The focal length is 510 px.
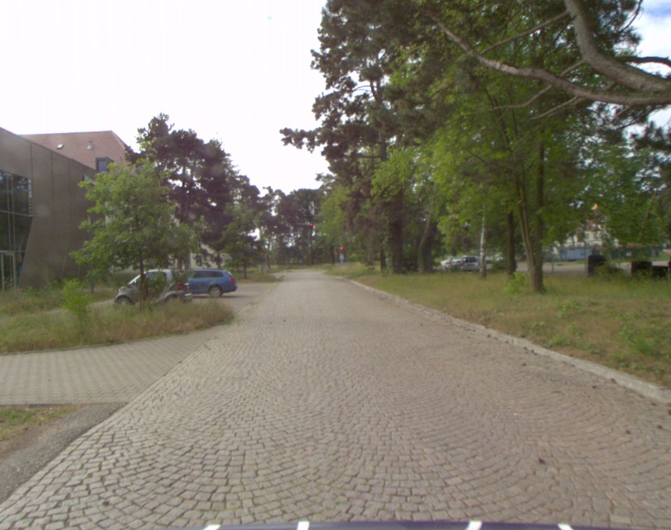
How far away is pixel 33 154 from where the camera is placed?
32165 mm

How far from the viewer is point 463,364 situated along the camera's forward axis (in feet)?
27.0

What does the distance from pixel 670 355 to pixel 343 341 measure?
5.58 m

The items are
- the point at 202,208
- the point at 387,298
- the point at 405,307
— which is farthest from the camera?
the point at 202,208

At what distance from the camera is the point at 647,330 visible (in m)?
8.91

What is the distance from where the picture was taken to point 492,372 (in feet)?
25.1

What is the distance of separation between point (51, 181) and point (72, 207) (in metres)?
3.44

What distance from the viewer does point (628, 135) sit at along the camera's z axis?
13.3m

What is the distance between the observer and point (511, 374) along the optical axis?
7.47 meters

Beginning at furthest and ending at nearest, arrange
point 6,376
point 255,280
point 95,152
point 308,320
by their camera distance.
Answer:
1. point 95,152
2. point 255,280
3. point 308,320
4. point 6,376

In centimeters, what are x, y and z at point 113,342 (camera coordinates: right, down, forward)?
(-474, 163, 1044)

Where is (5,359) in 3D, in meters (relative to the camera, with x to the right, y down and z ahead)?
(-6.37, 1.81, 9.38)

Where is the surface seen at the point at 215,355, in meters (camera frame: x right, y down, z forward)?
(-2.34, 1.74, 9.58)

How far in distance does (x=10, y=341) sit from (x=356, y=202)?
26799 mm

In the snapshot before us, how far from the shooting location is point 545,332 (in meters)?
9.47

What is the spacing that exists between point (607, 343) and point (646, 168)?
23.3 feet

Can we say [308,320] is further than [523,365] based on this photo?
Yes

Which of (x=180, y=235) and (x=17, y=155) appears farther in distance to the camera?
(x=17, y=155)

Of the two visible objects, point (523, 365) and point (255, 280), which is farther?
point (255, 280)

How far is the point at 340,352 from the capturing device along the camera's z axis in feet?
30.4

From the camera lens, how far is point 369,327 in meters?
12.7

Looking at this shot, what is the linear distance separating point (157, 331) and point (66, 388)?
4390mm

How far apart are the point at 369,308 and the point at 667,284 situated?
8.80m
